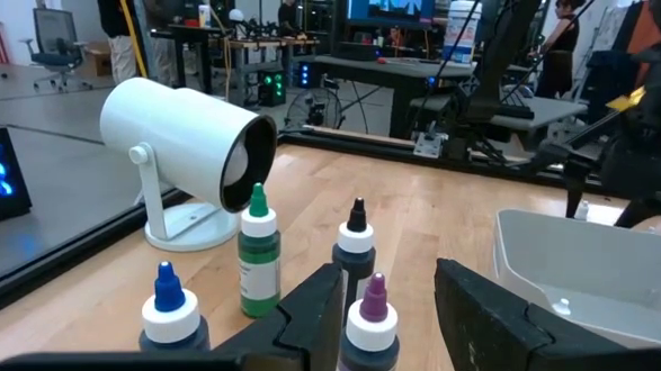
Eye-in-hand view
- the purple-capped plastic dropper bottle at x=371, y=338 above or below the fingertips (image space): Below.
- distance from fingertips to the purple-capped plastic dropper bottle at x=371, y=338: 9.0 cm.
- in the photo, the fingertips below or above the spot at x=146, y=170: Below.
